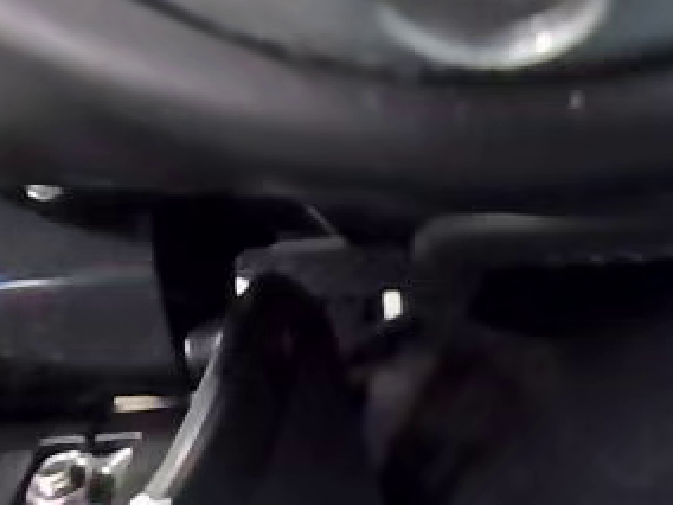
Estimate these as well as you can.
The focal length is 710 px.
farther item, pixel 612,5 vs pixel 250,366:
Pixel 250,366
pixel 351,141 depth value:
2.0 inches
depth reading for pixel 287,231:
3.0 inches
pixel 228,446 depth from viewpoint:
2.4 inches
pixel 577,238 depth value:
2.4 inches
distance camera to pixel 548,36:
1.8 inches
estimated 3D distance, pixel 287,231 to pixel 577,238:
1.1 inches
